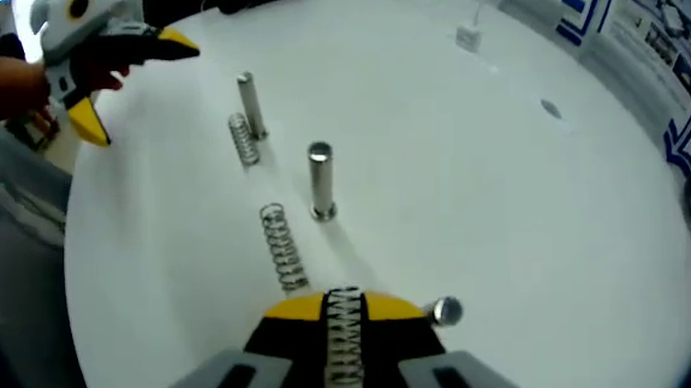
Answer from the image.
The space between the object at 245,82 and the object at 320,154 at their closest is 77 mm.
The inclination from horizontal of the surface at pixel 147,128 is 0 deg.
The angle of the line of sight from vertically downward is 32 deg.
